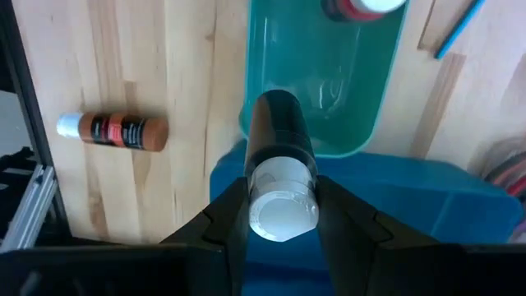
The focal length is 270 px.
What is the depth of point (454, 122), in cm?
25.1
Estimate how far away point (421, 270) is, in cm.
4.4
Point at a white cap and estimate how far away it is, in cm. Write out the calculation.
Position in the image: (283, 205)
Edge pixels: (283, 157), (283, 241)
Span in pixels = 241 - 157 = 84 px
Physical span ~ 3.2 cm
Depth = focal length * physical span / span in pixels = 270 * 3.2 / 84 = 10.3 cm
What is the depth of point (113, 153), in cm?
29.6
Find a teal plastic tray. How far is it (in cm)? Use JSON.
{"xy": [320, 57], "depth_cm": 23.5}
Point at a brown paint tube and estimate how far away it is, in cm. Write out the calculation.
Position in the image: (119, 130)
Edge pixels: (59, 122), (167, 136)
Span in pixels = sqrt((167 - 59)**2 + (136 - 122)**2) = 109 px
Physical span ~ 10.2 cm
Depth = focal length * physical span / span in pixels = 270 * 10.2 / 109 = 25.3 cm
